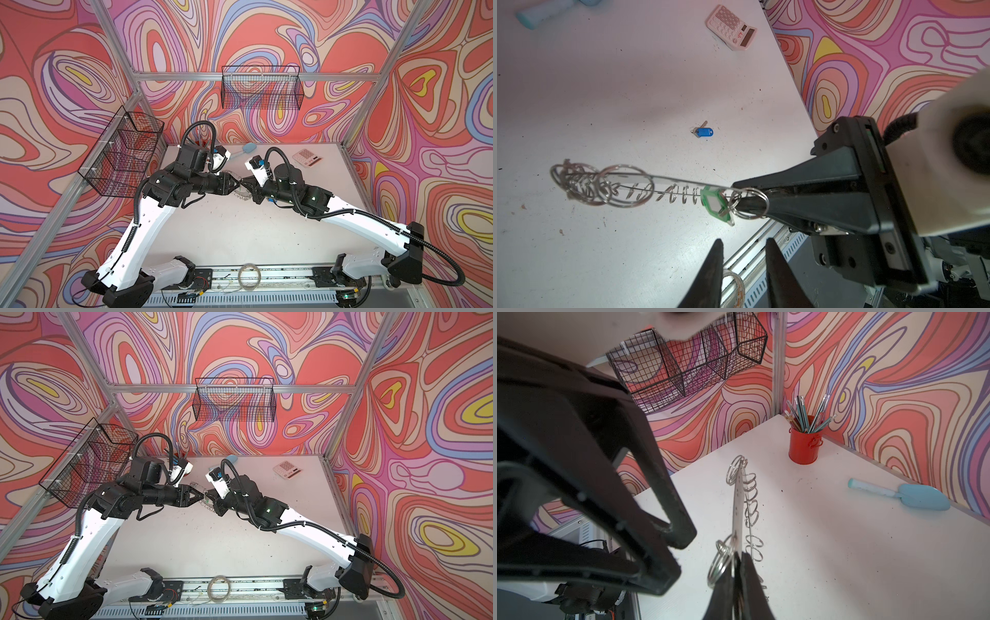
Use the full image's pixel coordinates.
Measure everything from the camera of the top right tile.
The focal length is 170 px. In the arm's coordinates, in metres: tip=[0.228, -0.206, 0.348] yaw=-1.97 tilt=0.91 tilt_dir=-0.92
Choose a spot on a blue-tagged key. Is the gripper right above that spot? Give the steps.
Blue-tagged key: at (703, 132)
Spot straight below the gripper: (658, 218)
Gap right in the image ≈ 0.084 m
Gap up in the image ≈ 0.197 m
Image right, in the arm's axes = (cos(yaw), sin(yaw)) = (cos(-1.97), sin(-1.97)) = (-0.389, -0.921)
Image up, in the arm's axes = (-sin(yaw), cos(yaw)) = (0.921, -0.389)
Move = gap right · image right + gap up · image up = 0.084 · (-0.389, -0.921) + 0.197 · (0.921, -0.389) = (0.149, -0.154) m
Target = tip + move = (0.228, -0.206) + (0.149, -0.154) = (0.377, -0.360) m
Distance to move = √(0.149² + (-0.154)²) = 0.214 m
Lined up (within 0.02 m)? 0.214 ≥ 0.02, so no
